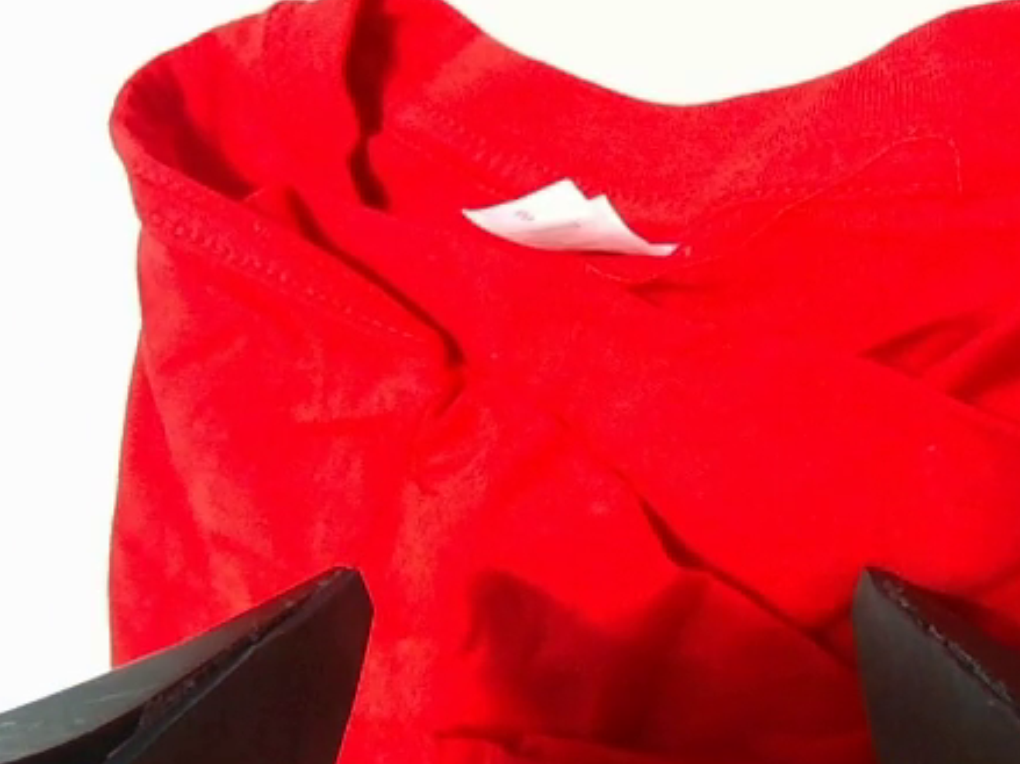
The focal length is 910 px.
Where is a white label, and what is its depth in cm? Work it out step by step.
Location: (551, 217)
Edge pixels: (568, 248), (572, 181)
Span in pixels = sqrt((572 - 568)^2 + (248 - 181)^2) = 67 px
True span ≈ 1.2 cm
Distance from the camera = focal length * true span / span in pixels = 910 * 1.2 / 67 = 16.3 cm
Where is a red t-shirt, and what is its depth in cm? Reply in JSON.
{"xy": [1011, 326], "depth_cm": 13.2}
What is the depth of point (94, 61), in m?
0.246
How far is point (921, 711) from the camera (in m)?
0.118
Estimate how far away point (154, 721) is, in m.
0.086
